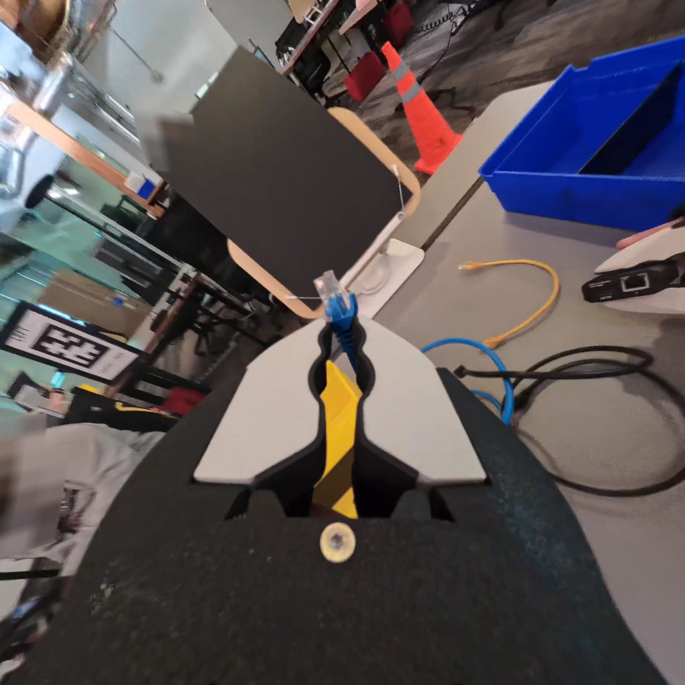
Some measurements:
Question: Guess how far the point at (606, 139) is from the lens. (in m)
Answer: 0.478 metres

Question: What's nearer the camera in this picture, the point at (247, 70) or the grey table at (611, 526)?
Answer: The grey table at (611, 526)

Question: Is the black switch at (630, 286) farther from the camera than the point at (407, 390)? True or false?
Answer: True

Question: What depth would a depth sensor at the camera report for the point at (629, 71)? (in m)
Answer: 0.413 metres

